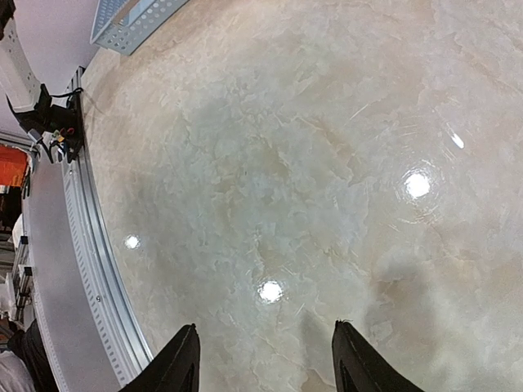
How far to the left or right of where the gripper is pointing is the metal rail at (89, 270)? Estimate: 29.3 centimeters to the left.
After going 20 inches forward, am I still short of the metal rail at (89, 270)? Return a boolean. false
